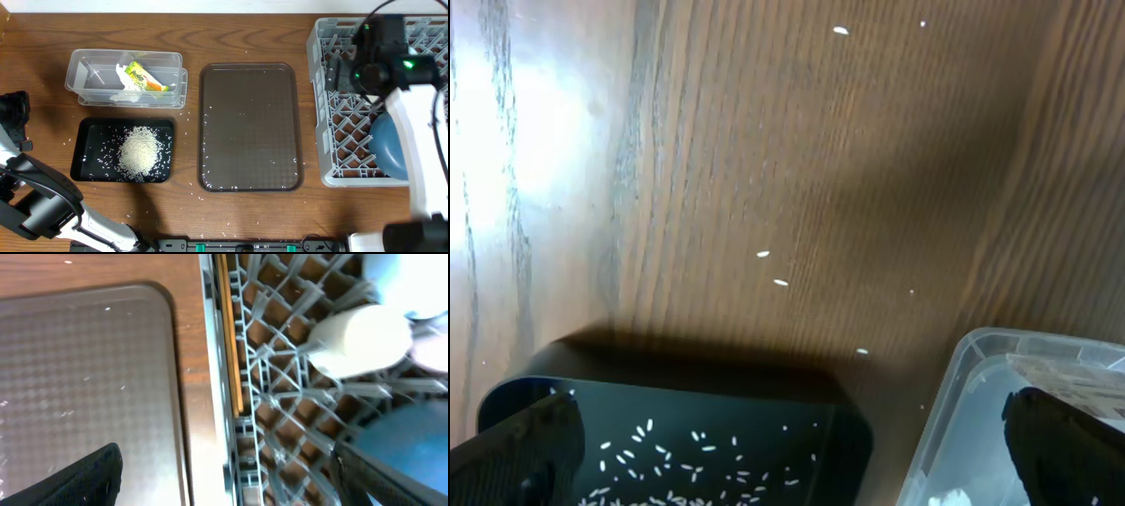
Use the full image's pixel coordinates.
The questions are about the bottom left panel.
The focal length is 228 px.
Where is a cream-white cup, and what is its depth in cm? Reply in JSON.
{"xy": [360, 339], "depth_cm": 20.6}
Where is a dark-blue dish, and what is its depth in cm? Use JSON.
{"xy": [409, 439], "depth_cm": 21.1}
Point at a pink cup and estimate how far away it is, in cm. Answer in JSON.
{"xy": [434, 355], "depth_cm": 25.6}
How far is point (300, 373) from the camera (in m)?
0.299
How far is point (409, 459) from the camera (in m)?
0.205
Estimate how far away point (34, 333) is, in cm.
33.1
